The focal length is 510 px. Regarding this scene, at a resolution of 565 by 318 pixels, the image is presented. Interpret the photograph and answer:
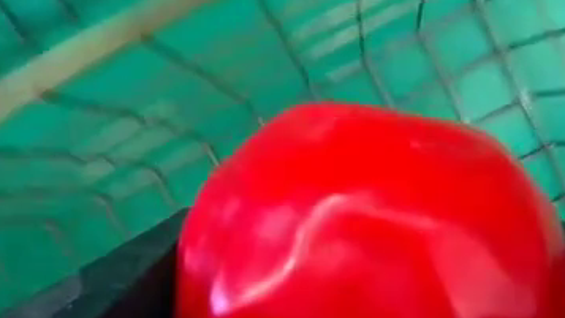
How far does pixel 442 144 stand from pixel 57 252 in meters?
0.248

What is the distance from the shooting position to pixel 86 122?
0.903 feet

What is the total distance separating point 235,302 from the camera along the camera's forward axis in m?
0.074

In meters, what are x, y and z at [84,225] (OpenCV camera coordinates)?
(-0.103, 0.035, 0.275)

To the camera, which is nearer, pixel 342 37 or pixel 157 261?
pixel 157 261

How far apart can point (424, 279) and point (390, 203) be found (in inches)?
0.44

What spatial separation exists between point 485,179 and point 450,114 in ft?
0.626

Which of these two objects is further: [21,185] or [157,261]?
[21,185]

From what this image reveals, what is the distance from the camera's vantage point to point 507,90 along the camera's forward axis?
253mm

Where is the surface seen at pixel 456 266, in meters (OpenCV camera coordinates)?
(0.024, 0.015, 0.069)

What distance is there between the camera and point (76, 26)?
272mm

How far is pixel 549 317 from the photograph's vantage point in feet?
0.234

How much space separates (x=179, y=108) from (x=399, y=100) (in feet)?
0.372

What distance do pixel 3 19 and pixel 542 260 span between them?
287 millimetres

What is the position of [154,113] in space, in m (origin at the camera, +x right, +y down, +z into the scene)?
(-0.066, -0.024, 0.272)

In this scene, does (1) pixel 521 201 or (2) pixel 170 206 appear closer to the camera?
(1) pixel 521 201

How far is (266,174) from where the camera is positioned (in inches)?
3.13

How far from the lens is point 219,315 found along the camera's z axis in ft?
0.246

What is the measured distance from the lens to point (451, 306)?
0.225 feet

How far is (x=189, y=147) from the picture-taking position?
0.878 ft

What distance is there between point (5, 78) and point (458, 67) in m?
0.237
